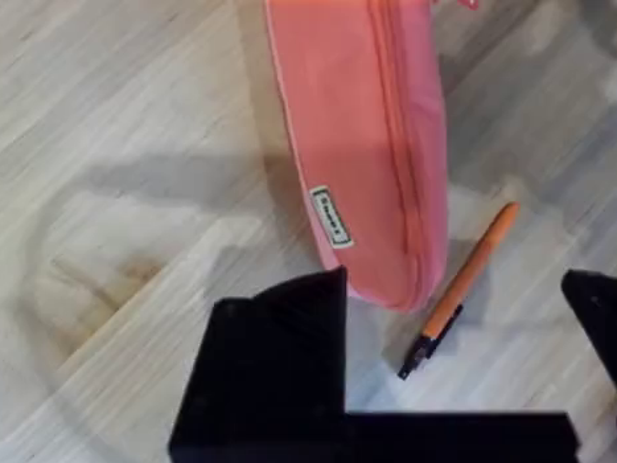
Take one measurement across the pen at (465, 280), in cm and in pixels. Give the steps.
Physical size ~ 14.6 cm
Opposite edges: (401, 377), (518, 202)
Size in the image = sqrt((518 - 401)**2 + (377 - 202)**2) = 211 px
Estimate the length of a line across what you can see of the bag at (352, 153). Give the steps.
Physical size ~ 8.7 cm
Opposite edges: (295, 161), (446, 141)
Size in the image = sqrt((446 - 295)**2 + (161 - 141)**2) = 152 px
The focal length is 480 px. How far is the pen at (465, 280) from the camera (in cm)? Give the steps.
Depth = focal length * physical size / size in the image = 480 * 14.6 / 211 = 33.2 cm
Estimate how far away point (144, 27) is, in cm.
28.3
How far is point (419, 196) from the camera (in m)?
0.23
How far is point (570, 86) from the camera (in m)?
0.35
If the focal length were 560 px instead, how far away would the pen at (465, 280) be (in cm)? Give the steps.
Depth = focal length * physical size / size in the image = 560 * 14.6 / 211 = 38.7 cm
